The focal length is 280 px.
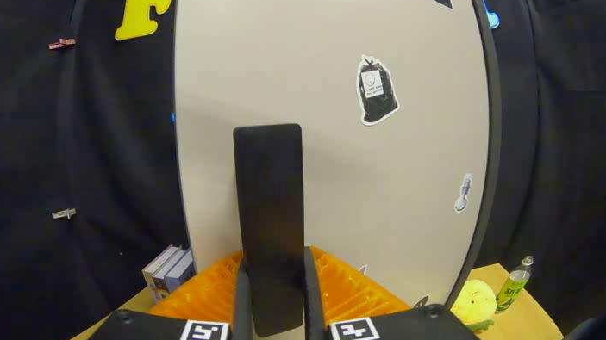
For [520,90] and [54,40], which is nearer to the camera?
[54,40]

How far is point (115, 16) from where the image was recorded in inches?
27.15

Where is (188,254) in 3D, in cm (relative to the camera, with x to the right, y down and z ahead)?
(-24.6, 22.3, 56.7)

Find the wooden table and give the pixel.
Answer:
(519, 330)

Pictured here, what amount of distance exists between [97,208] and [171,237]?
0.920ft

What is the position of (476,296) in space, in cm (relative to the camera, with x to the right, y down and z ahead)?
(44.4, 39.1, 55.3)

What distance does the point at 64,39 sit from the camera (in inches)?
24.91

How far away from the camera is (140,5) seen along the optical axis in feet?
2.27

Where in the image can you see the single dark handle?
[270, 222]

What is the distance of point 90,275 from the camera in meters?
0.75

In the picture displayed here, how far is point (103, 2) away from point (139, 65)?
388mm

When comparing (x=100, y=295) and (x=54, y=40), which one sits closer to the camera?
(x=54, y=40)

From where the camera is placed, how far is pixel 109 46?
0.71 metres

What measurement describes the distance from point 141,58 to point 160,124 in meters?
0.26

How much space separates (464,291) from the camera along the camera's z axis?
58.8cm

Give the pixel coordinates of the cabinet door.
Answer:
(316, 67)

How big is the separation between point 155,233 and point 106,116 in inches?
18.41

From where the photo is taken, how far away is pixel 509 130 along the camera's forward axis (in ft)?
2.73

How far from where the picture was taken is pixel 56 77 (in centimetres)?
64.2
